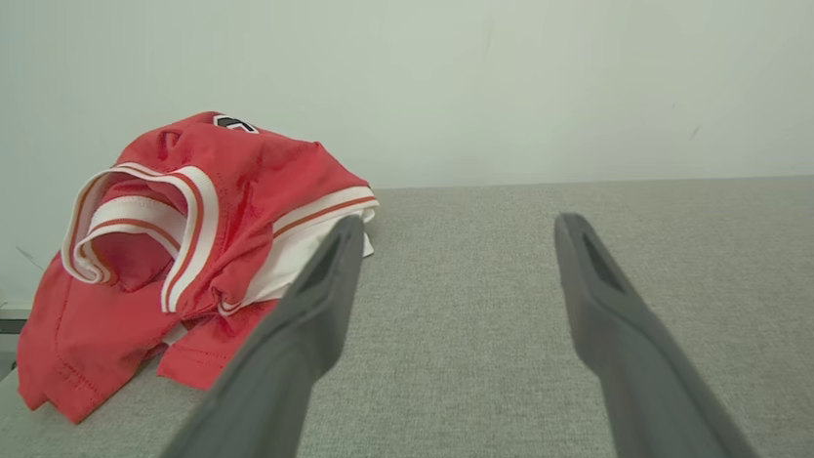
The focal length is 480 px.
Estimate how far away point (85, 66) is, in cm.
65.4
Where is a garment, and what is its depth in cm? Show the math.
Pixel: (203, 218)
Edges: (30, 407), (287, 138)
Size in pixels = sqrt((287 - 30)^2 + (407 - 138)^2) = 372 px
Real size ≈ 22.6 cm
Depth = focal length * real size / size in pixels = 480 * 22.6 / 372 = 29.2 cm
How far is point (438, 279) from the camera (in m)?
0.348
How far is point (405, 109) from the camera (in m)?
0.651
